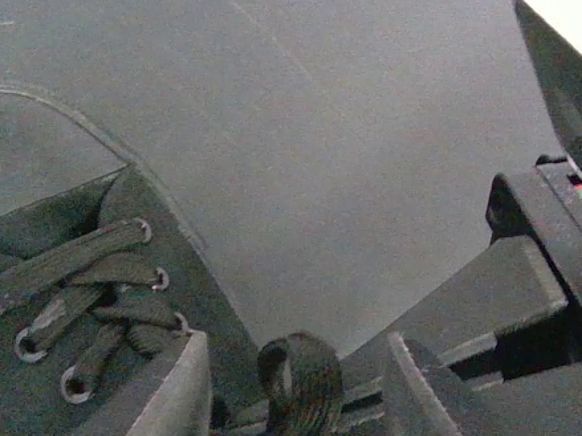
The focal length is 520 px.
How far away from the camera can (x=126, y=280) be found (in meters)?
0.155

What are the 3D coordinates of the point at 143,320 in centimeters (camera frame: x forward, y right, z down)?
(15.0, -4.2, 2.9)

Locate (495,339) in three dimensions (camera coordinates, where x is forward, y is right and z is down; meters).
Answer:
(0.105, 0.041, 0.024)

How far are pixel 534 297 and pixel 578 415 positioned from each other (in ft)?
0.076

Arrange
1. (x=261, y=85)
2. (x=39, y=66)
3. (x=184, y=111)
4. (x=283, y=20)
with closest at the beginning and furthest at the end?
(x=39, y=66) → (x=184, y=111) → (x=261, y=85) → (x=283, y=20)

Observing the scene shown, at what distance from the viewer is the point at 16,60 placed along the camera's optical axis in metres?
0.211

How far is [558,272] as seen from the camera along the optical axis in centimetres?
10.6

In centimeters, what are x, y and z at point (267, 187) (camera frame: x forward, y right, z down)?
(24.5, -1.1, -1.5)

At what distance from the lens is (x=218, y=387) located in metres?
0.161

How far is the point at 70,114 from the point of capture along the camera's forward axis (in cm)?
16.9

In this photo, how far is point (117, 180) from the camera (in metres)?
0.168

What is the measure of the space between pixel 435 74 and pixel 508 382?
0.279 metres

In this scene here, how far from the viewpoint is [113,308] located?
148 mm

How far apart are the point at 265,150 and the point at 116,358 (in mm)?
135

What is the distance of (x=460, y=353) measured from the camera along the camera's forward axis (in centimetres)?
10.6

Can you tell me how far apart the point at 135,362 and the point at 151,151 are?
107 mm

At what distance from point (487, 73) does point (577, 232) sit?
0.955 feet

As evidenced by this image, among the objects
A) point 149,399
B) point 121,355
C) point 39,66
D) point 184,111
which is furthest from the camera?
point 184,111

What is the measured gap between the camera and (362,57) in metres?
0.312

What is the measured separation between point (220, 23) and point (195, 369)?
0.224m

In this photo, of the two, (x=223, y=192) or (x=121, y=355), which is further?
(x=223, y=192)

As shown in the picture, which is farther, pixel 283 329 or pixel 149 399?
pixel 283 329

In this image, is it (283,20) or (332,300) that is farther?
(283,20)
